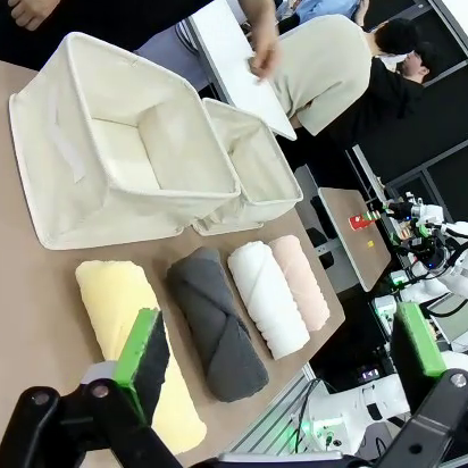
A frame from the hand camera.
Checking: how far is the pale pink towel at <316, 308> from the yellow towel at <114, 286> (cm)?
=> 57.5 cm
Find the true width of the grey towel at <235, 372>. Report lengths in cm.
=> 6.8 cm
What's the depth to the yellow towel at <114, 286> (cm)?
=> 40.1 cm
